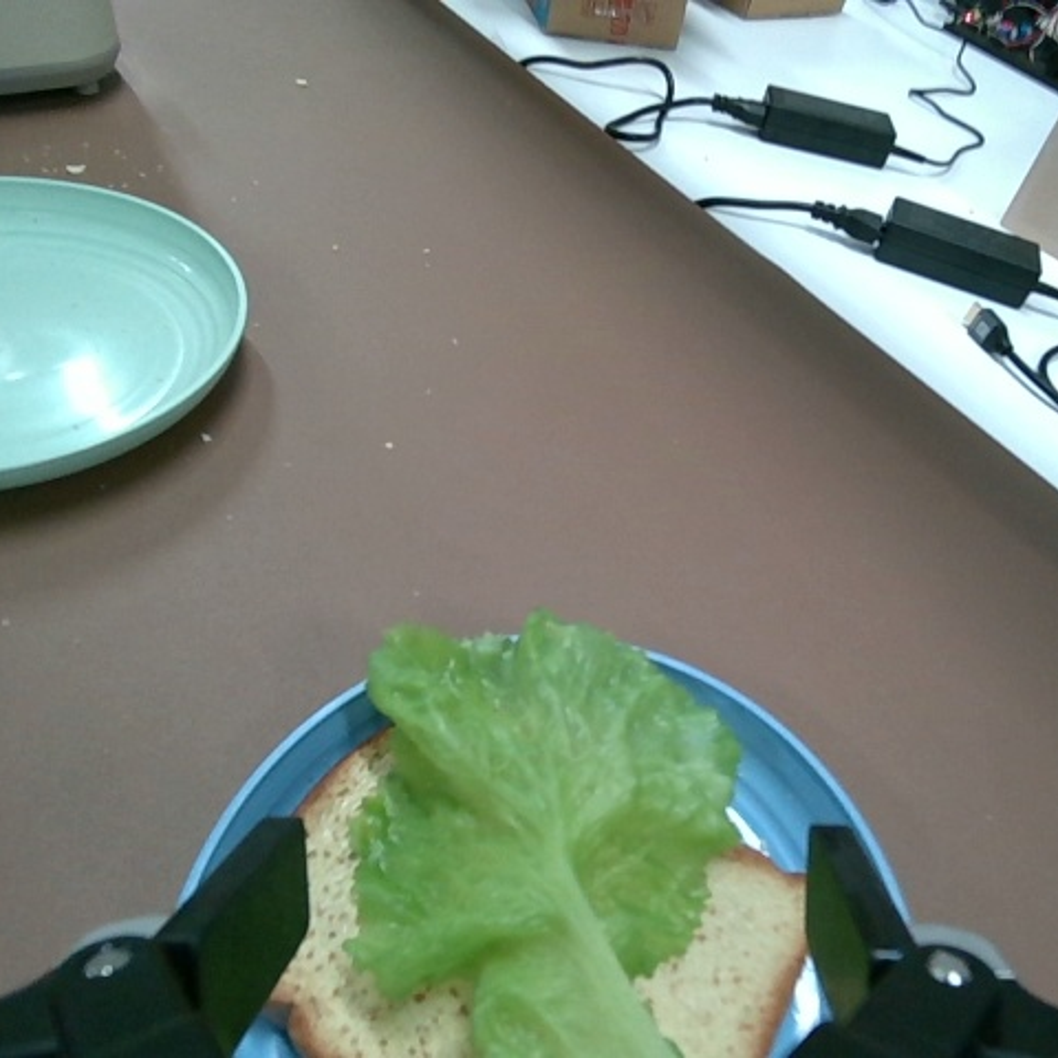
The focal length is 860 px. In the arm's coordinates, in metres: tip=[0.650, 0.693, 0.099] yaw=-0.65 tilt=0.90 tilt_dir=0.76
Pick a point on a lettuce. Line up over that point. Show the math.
Lettuce: at (543, 827)
Going straight down, the gripper lands at: (535, 922)
Gap right in the picture: about 0.000 m
Gap up in the picture: about 0.023 m
Picture right, in the arm's axes = (cos(yaw), sin(yaw)) = (cos(-0.65), sin(-0.65)) = (0.796, -0.605)
Picture up, in the arm's axes = (-sin(yaw), cos(yaw)) = (0.605, 0.796)
Move = gap right * picture right + gap up * picture up = 0.000 * (0.796, -0.605) + 0.023 * (0.605, 0.796) = (0.014, 0.018) m
Goal = tip + move = (0.650, 0.693) + (0.014, 0.018) = (0.664, 0.711) m
Length of the move = sqrt(0.014^2 + 0.018^2) = 0.023 m
Lined up before the move (within 0.02 m)? 0.023 >= 0.02, so no
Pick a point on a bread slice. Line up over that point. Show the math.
Bread slice: at (719, 997)
Going straight down, the gripper lands at: (535, 922)
Gap right in the picture: about 0.053 m
Gap up in the picture: about -0.005 m
Picture right, in the arm's axes = (cos(yaw), sin(yaw)) = (cos(-0.65), sin(-0.65)) = (0.796, -0.605)
Picture up, in the arm's axes = (-sin(yaw), cos(yaw)) = (0.605, 0.796)
Move = gap right * picture right + gap up * picture up = 0.053 * (0.796, -0.605) + (-0.005) * (0.605, 0.796) = (0.039, -0.036) m
Goal = tip + move = (0.650, 0.693) + (0.039, -0.036) = (0.689, 0.657) m
Length of the move = sqrt(0.039^2 + (-0.036)^2) = 0.053 m
Lined up before the move (within 0.02 m)? 0.053 >= 0.02, so no
